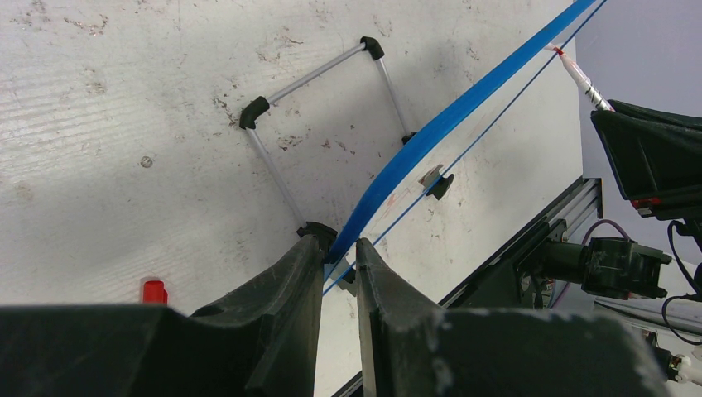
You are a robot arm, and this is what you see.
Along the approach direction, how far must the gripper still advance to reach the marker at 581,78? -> 19.5 cm
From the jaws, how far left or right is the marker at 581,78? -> Right 20.2 cm
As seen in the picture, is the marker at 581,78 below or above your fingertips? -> Above
